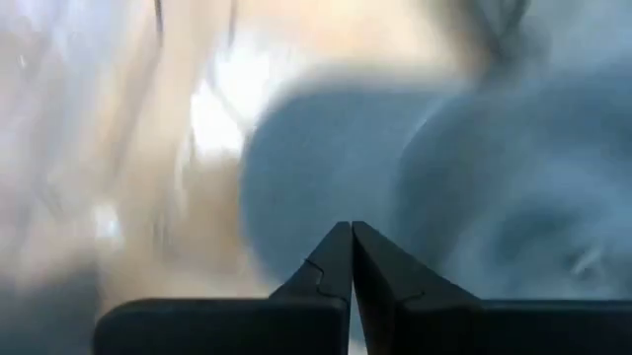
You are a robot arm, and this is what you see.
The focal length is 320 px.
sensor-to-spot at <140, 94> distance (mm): 176
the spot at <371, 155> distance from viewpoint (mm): 216
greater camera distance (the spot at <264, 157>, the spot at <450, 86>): spot at <450, 86>
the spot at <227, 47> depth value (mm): 190
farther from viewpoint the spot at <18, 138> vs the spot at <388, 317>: spot at <18, 138>
